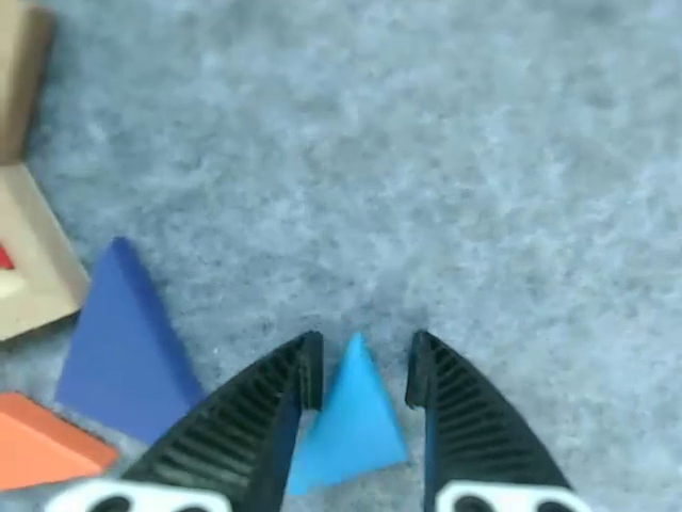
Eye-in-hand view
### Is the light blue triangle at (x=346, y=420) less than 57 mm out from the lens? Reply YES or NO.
NO

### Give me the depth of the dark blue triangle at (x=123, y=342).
115 mm

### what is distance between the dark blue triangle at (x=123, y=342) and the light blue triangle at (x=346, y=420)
56 mm

